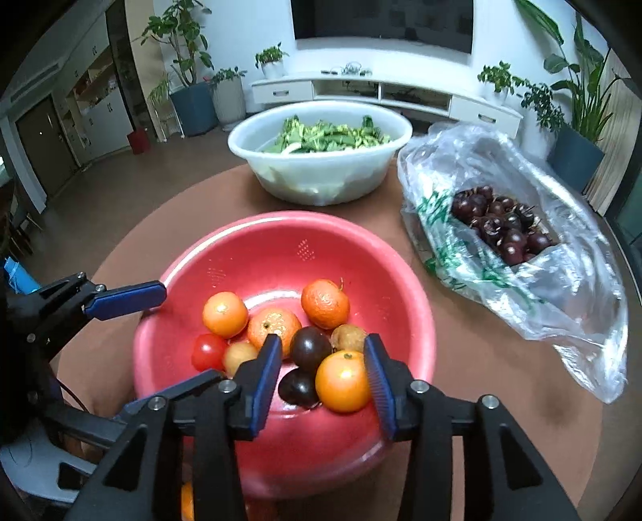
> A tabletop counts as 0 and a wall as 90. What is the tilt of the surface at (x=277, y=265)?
59 deg
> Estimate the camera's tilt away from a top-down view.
40 deg
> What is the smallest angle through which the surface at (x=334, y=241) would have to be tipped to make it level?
67 deg
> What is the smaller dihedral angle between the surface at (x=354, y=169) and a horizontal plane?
72 deg
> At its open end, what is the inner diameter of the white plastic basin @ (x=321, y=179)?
22.0cm
